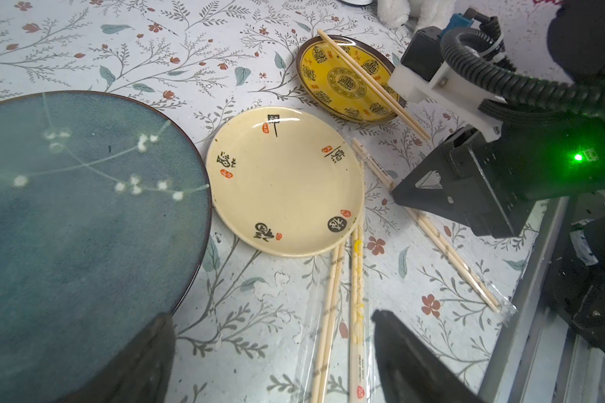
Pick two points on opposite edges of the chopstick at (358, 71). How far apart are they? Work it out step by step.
Actual size ≈ 19.5 cm
Edge pixels: (317, 31), (429, 139)
Apparent size = sqrt((429 - 317)^2 + (139 - 31)^2) = 156 px
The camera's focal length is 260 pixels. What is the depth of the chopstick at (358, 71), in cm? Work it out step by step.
Depth = focal length * actual size / apparent size = 260 * 19.5 / 156 = 32.5 cm
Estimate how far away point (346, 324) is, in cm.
20.4
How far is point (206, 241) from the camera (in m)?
0.19
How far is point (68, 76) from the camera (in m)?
0.27
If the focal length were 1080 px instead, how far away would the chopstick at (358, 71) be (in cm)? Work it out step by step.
Depth = focal length * actual size / apparent size = 1080 * 19.5 / 156 = 135.0 cm
